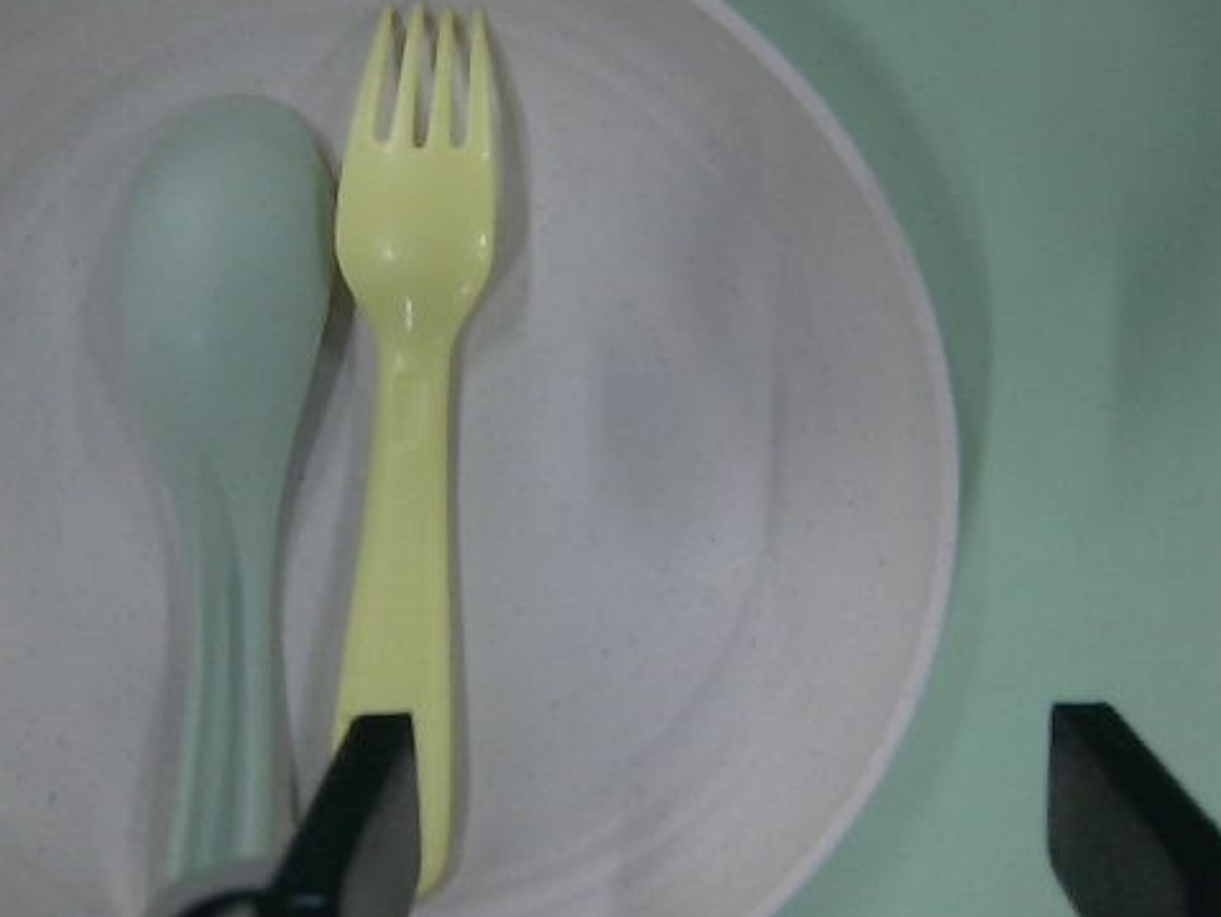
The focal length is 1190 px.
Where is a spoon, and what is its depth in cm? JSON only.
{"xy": [228, 238], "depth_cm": 19.7}
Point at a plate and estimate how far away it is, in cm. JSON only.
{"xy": [711, 432], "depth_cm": 21.4}
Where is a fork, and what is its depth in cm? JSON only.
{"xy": [415, 228], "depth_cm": 20.0}
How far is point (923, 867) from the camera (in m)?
0.23
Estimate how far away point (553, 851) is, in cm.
22.3
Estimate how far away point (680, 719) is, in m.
0.22
